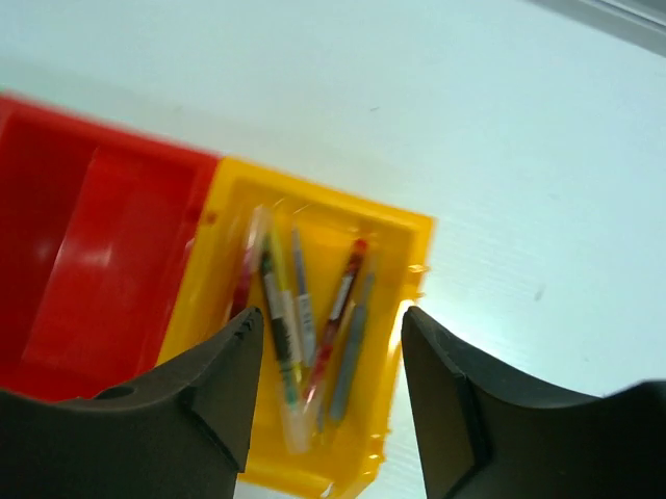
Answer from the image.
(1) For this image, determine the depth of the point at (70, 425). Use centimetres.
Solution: Roughly 4.5 centimetres.
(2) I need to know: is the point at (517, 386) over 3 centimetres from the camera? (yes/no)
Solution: Yes.
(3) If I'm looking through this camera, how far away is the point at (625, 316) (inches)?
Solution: Roughly 11.7 inches.
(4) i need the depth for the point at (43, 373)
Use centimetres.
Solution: Roughly 26.3 centimetres.
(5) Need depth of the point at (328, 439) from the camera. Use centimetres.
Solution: Roughly 25.7 centimetres.
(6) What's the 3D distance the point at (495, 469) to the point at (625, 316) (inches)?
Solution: Roughly 11.7 inches.
